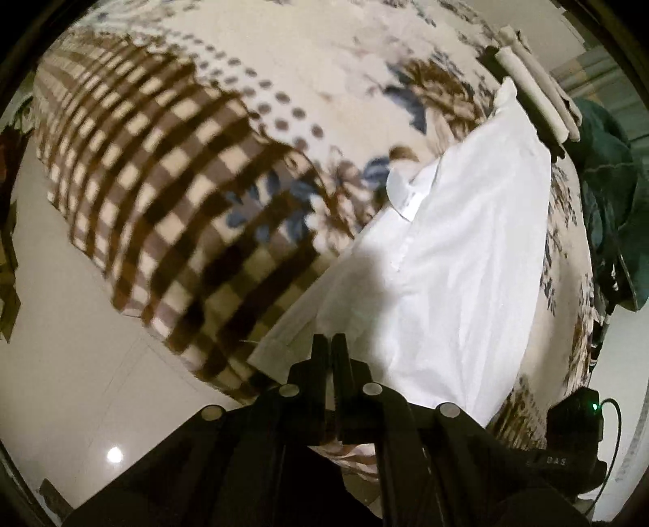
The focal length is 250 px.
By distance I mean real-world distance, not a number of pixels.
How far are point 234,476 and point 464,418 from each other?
5.9 cm

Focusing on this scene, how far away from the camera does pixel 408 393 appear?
0.13 m

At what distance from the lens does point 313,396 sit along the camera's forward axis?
6.6 centimetres

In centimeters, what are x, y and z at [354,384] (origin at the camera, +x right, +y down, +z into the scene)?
(0.8, 3.4, 7.1)

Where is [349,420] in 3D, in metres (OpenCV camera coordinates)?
(0.006, 0.040, 0.060)

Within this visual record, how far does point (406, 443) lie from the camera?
45mm

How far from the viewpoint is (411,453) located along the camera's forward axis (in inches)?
1.66

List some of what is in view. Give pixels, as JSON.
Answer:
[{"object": "pointed collar", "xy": [420, 191]}, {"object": "pale glossy floor", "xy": [69, 365]}]

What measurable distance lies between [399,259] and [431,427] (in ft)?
0.32

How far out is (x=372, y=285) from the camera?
132 mm

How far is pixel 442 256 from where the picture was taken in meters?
0.15

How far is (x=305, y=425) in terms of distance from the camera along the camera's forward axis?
0.06 m

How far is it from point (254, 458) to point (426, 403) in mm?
128

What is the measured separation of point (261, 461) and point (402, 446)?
32 millimetres

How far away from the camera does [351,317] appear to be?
12.7 centimetres
